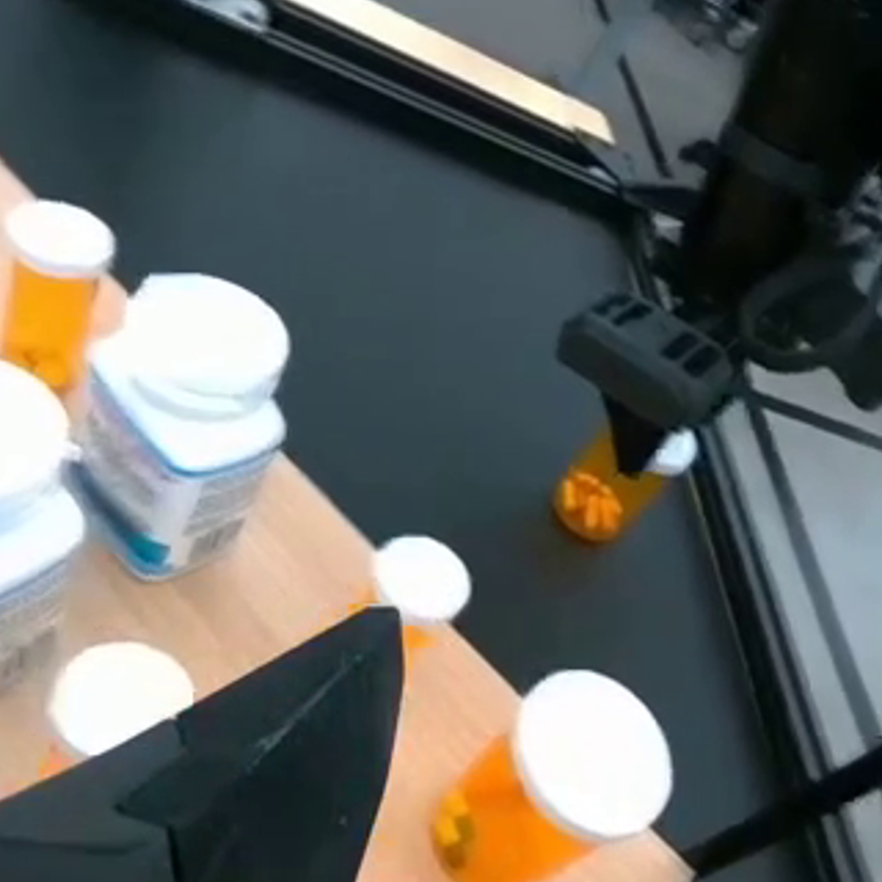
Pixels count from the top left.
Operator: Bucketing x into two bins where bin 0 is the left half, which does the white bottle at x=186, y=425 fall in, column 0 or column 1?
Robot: Column 0
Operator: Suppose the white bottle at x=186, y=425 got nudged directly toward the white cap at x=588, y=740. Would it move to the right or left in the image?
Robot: Right
